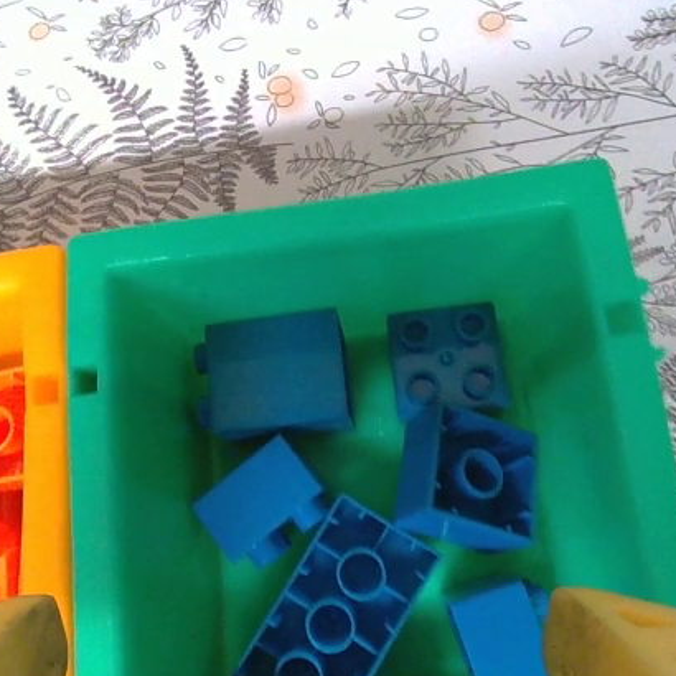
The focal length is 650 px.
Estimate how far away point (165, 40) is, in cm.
24.9
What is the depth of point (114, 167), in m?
0.241
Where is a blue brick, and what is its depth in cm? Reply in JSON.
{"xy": [322, 642], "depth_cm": 17.1}
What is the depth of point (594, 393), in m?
0.131
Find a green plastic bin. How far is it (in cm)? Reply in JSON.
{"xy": [528, 241], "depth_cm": 14.4}
